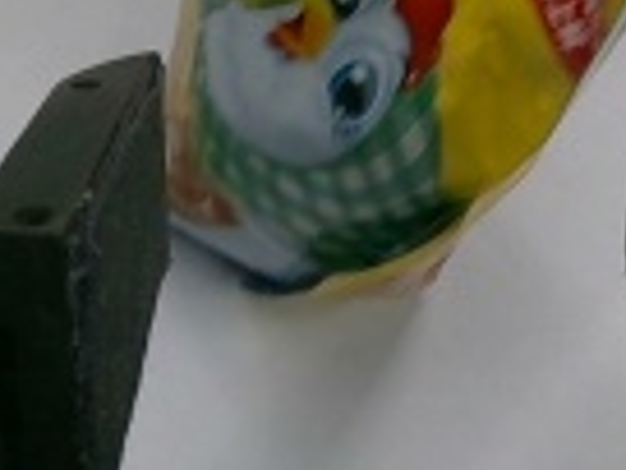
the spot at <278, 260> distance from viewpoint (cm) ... 19
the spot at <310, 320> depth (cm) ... 22
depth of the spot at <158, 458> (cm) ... 20
